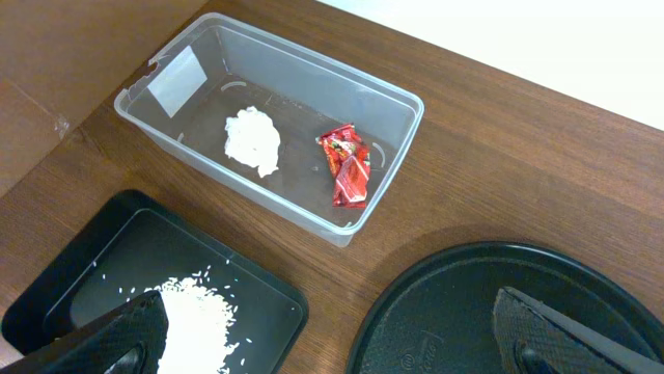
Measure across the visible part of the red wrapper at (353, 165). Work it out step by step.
Real span ~ 5.0 cm
Opposite edges: (331, 171), (368, 162)
Apparent span = sqrt((368 - 331)**2 + (171 - 162)**2) = 38 px
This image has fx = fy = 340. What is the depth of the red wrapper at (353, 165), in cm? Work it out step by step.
Distance from the camera = focal length * real span / apparent span = 340 * 5.0 / 38 = 44.7 cm
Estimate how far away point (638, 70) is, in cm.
43.6
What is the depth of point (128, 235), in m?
0.41
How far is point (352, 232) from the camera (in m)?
0.31
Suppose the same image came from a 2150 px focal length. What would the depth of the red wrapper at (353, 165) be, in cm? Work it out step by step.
Distance from the camera = focal length * real span / apparent span = 2150 * 5.0 / 38 = 282.9 cm
